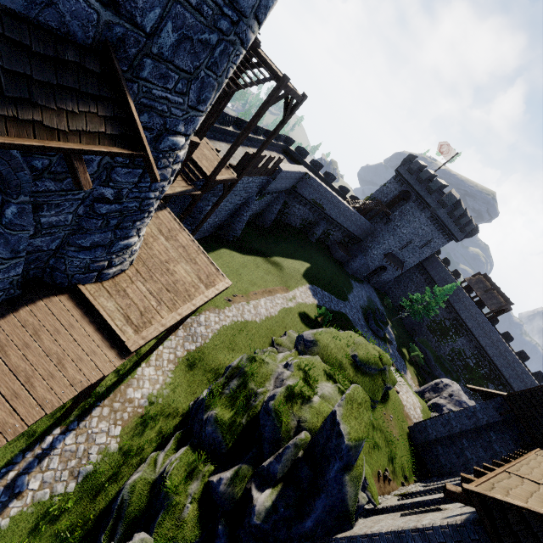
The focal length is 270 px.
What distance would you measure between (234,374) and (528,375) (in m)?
41.6

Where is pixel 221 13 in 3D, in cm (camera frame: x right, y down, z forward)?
(-80, -415, 438)

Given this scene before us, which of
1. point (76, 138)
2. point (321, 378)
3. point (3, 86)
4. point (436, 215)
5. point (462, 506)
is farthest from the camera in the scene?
point (436, 215)

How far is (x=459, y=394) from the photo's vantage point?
23.0 meters

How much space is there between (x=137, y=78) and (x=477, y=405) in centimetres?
2083

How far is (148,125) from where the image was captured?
521 cm

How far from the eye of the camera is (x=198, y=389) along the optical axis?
45.2 feet

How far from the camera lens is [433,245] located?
140 ft

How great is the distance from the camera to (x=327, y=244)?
43125mm

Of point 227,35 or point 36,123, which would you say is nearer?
point 36,123

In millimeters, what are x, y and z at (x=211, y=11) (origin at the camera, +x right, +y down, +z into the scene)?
(-930, -4045, 4223)

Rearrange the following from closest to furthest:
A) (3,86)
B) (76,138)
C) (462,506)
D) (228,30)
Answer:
(3,86), (76,138), (228,30), (462,506)

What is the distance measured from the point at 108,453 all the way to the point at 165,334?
458 centimetres

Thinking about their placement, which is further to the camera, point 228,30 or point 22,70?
point 228,30

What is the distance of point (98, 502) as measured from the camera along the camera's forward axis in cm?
909

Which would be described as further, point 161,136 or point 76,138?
point 161,136

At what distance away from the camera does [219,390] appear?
468 inches

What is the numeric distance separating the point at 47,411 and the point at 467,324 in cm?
4945

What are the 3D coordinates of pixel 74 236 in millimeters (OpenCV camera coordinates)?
(-4589, -819, 6316)

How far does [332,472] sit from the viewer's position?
8.36 metres

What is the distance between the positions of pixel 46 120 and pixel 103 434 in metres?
11.2

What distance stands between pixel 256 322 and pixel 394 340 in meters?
26.3

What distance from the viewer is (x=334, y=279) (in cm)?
3606
